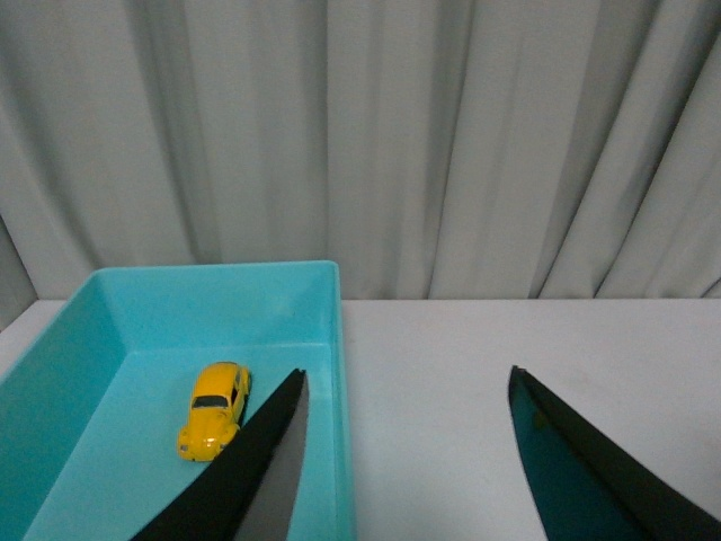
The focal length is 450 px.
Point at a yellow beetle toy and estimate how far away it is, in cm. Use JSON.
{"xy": [212, 411], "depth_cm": 36.9}
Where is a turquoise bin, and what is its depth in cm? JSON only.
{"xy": [318, 278], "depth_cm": 46.0}
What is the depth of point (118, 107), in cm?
41.7
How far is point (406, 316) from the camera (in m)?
0.559
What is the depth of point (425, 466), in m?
0.375
